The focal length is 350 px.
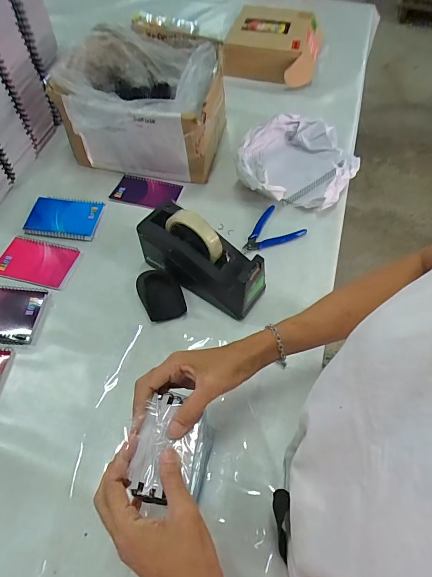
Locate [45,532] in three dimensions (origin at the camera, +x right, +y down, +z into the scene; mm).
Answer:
(-201, 287, 413)

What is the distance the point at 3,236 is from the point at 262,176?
50.7 cm

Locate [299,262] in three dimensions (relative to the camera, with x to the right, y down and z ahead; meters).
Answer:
(0.147, -0.045, 0.615)

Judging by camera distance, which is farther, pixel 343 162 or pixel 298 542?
pixel 343 162

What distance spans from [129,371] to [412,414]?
399 millimetres

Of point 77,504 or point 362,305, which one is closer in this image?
point 362,305

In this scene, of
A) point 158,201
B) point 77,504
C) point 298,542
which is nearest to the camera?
point 298,542

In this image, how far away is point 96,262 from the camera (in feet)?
2.055

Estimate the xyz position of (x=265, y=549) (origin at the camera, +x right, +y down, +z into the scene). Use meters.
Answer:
(0.055, 0.292, 0.393)

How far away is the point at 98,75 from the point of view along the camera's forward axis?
77.7 centimetres

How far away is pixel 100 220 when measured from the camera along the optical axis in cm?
67.4

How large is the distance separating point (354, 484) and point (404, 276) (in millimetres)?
232

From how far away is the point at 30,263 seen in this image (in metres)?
0.624

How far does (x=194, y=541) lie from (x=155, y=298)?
0.347m

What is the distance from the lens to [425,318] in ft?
0.694

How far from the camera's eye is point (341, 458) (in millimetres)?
246

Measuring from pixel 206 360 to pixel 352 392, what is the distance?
16.2cm

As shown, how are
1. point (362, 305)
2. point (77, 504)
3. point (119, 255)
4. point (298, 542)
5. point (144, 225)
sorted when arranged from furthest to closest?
1. point (119, 255)
2. point (144, 225)
3. point (77, 504)
4. point (362, 305)
5. point (298, 542)

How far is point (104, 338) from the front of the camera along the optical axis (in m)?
0.551

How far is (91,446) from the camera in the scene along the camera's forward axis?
1.503 ft

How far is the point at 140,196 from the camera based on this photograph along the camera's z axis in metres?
0.707

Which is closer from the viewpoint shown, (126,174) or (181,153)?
(181,153)

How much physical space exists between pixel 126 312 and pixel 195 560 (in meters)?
0.372
